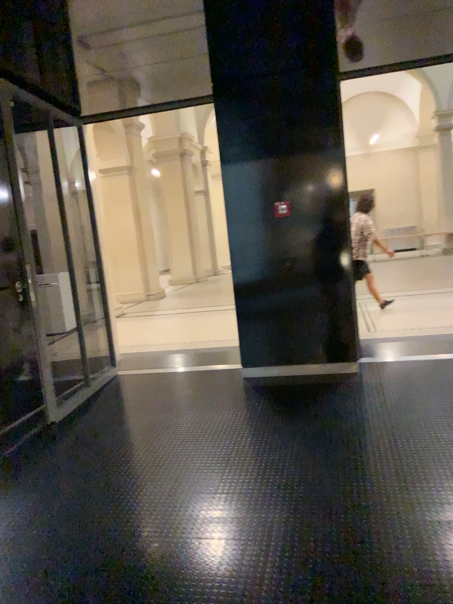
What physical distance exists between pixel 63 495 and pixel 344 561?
1.65 m

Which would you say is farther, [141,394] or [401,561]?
[141,394]

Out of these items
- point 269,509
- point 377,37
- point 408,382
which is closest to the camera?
point 269,509

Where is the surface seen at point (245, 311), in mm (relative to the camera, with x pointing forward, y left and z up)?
(4426, -158, -99)

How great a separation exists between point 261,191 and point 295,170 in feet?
1.07

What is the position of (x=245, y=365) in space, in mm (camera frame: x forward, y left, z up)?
(4559, -163, -595)

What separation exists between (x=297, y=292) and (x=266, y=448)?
5.27 feet

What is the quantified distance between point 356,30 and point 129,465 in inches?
126

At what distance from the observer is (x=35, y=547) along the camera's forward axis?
8.06 feet

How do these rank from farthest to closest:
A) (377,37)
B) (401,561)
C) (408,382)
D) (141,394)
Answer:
1. (141,394)
2. (408,382)
3. (377,37)
4. (401,561)

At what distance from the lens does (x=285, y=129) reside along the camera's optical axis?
418 cm

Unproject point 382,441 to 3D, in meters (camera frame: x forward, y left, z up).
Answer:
(3.07, -0.95, -0.86)

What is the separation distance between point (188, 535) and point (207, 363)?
264cm

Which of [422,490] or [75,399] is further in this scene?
[75,399]

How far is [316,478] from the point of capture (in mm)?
2732

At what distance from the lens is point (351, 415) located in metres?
3.49

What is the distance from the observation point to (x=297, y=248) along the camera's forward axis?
430 cm

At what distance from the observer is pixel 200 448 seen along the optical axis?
3.25m

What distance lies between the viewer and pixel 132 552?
2324 millimetres

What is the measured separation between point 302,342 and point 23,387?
91.1 inches

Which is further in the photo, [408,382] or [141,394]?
[141,394]

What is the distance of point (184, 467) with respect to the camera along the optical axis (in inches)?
120

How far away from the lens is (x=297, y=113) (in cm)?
414
